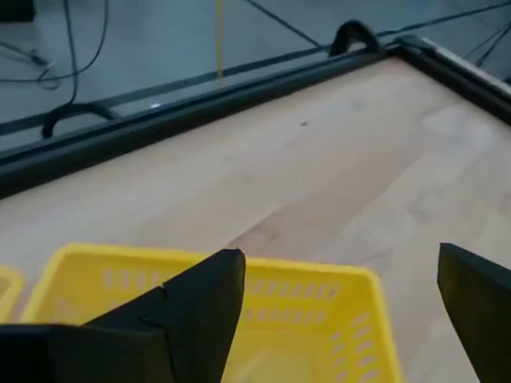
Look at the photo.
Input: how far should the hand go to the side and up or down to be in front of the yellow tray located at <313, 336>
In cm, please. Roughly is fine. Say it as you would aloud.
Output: left by one centimetre, down by ten centimetres
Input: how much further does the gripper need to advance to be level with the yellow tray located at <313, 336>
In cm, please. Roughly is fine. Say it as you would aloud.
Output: seven centimetres
